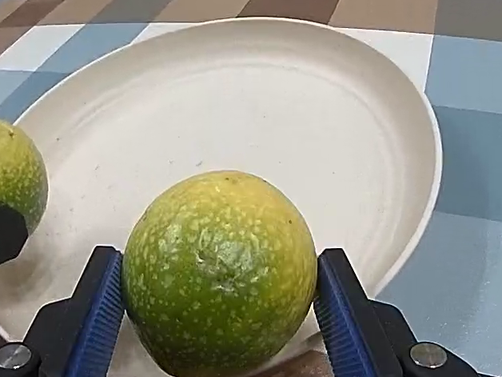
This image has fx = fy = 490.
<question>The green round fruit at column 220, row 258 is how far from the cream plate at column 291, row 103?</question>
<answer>14.2 centimeters</answer>
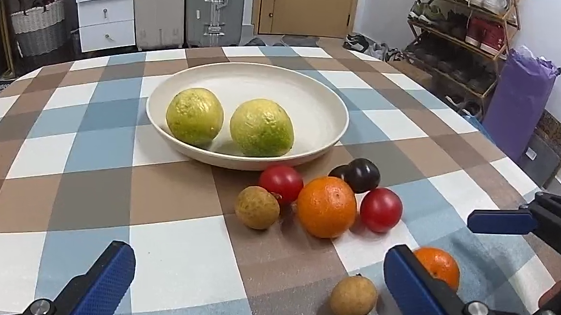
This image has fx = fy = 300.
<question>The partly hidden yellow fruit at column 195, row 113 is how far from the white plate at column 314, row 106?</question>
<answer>17.0 centimeters</answer>
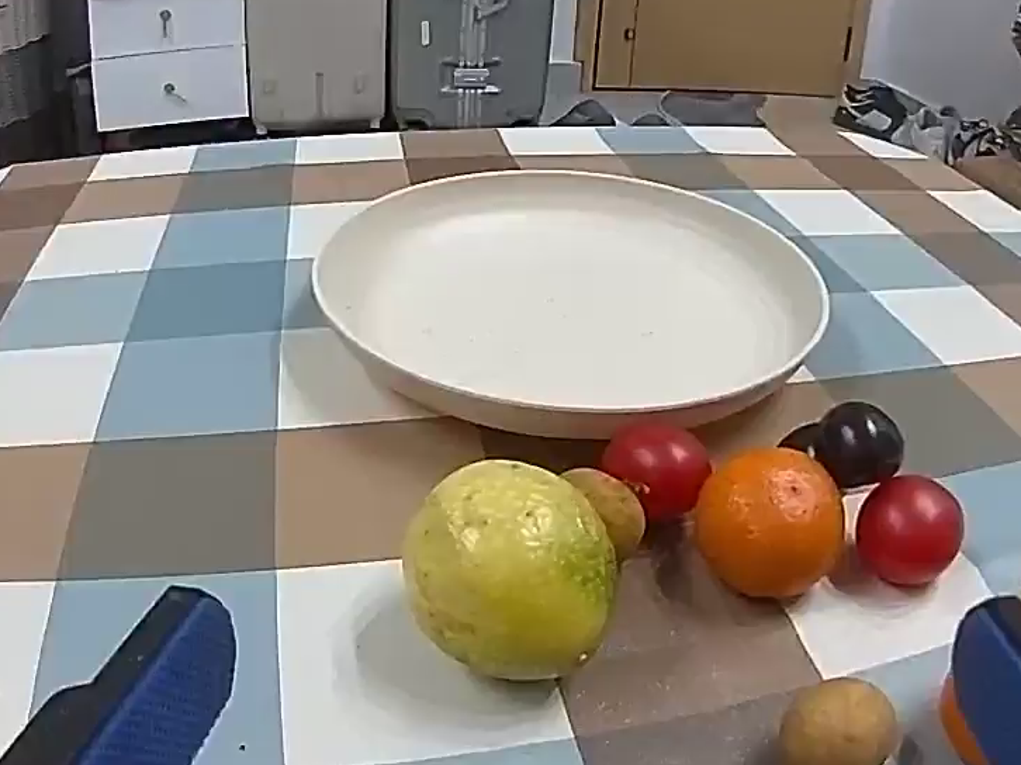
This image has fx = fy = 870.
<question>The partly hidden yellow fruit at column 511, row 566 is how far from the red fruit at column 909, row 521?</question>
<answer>12.6 centimeters</answer>
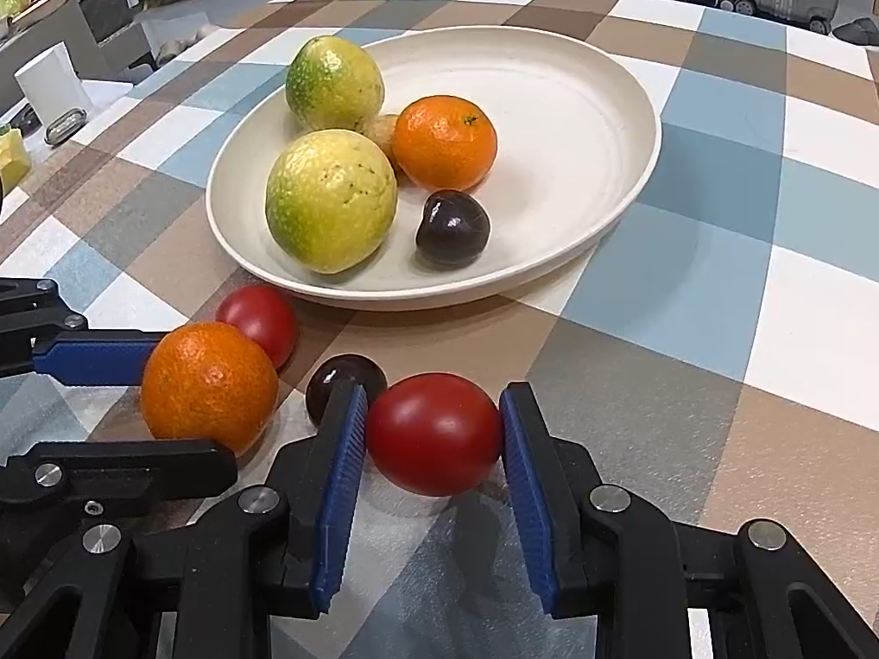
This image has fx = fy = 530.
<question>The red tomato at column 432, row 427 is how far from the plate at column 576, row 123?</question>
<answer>17.9 centimeters</answer>
